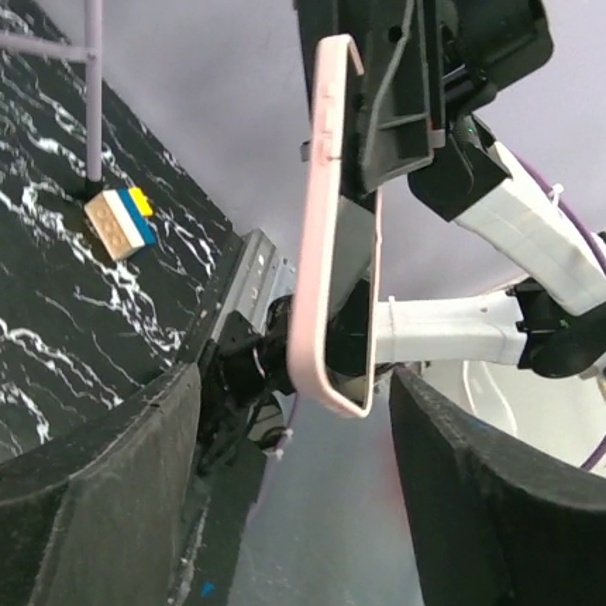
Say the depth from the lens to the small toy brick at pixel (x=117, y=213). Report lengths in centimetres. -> I'd estimate 55.8 centimetres.
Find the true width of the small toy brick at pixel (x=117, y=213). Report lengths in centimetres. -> 6.4 centimetres, roughly.
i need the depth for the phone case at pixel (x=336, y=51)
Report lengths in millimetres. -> About 217 millimetres from the camera.
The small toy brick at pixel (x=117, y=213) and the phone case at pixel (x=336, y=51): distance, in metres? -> I'd say 0.395 metres.
